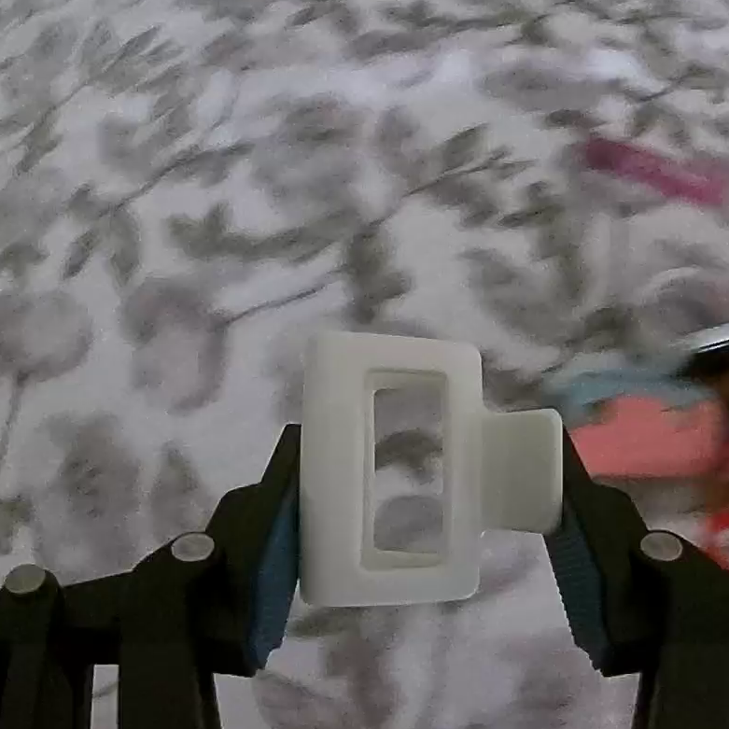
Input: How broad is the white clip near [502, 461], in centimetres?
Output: 4.6 centimetres
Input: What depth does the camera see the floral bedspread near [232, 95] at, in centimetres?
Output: 28.6 centimetres
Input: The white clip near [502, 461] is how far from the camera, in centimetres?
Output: 10.3 centimetres
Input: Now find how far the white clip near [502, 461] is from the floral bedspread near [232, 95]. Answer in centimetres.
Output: 25.7 centimetres
